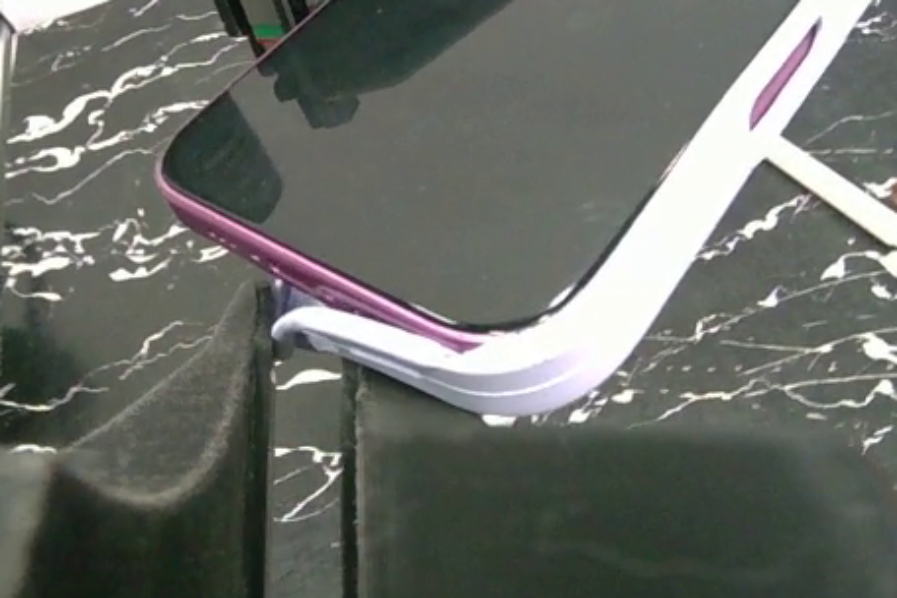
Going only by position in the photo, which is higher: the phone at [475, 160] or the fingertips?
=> the phone at [475, 160]
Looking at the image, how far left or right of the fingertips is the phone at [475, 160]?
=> right by 0.9in
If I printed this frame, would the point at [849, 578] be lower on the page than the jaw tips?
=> yes
